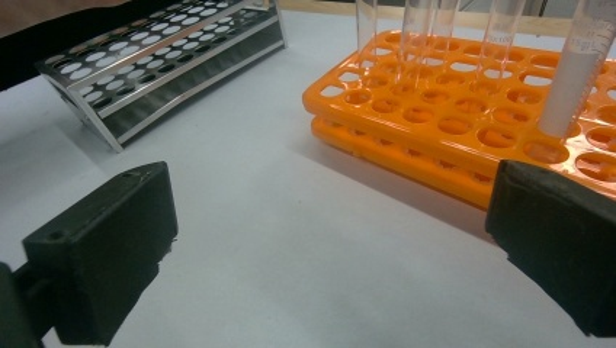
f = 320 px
In this picture, how far from the camera is the point at (x=544, y=64)? Answer in a sentence.
Answer: Relative to the camera, the point at (x=544, y=64) sits at a depth of 216 mm.
Estimate the true distance between the point at (x=612, y=202) and the point at (x=523, y=152). Answer in a sentence.
Answer: From the point at (x=612, y=202) to the point at (x=523, y=152) it is 111 mm.
The point at (x=612, y=202) vs the point at (x=103, y=36), which is nearer the lens? Answer in a sentence.
Answer: Checking the point at (x=612, y=202) against the point at (x=103, y=36), the one with less depth is the point at (x=612, y=202).
Compute the depth of the point at (x=32, y=74) in camera coordinates. Answer in a sentence.
Answer: Looking through the camera, the point at (x=32, y=74) is about 522 mm away.
What's the camera's distance to the point at (x=401, y=189)? Answer in a sentence.
Answer: The point at (x=401, y=189) is at a depth of 216 mm.
